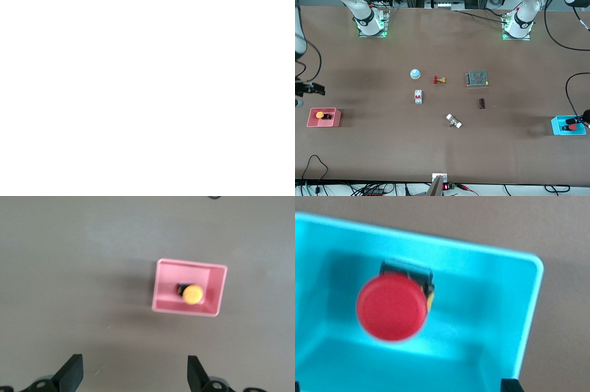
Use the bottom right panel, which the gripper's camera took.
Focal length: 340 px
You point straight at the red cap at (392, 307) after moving 0.01 meters left and 0.04 meters up.
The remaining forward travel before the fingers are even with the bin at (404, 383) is 0.06 meters.
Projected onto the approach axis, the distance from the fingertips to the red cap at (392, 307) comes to 0.02 meters.
